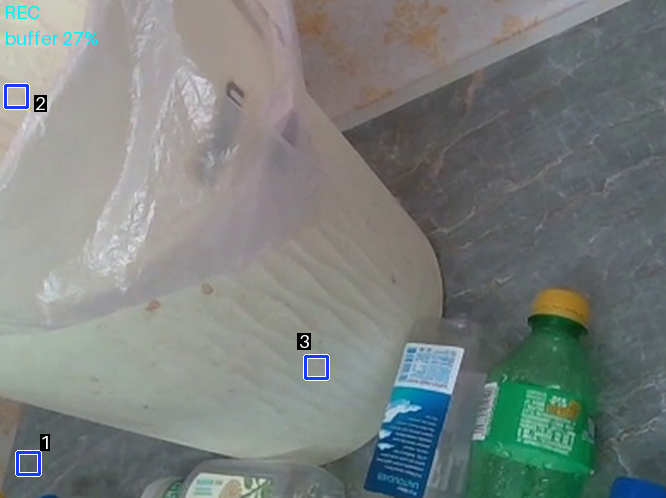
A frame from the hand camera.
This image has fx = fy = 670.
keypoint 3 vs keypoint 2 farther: keypoint 2
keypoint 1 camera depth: 66.5 cm
